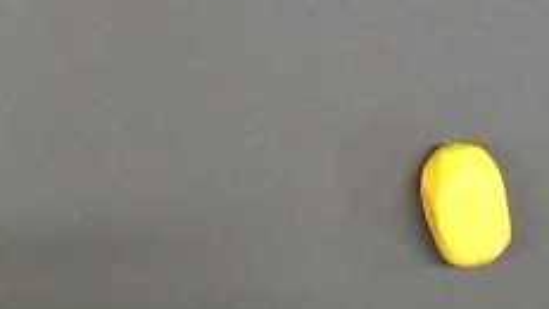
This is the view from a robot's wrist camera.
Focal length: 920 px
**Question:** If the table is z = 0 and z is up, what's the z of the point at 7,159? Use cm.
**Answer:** 0.0 cm

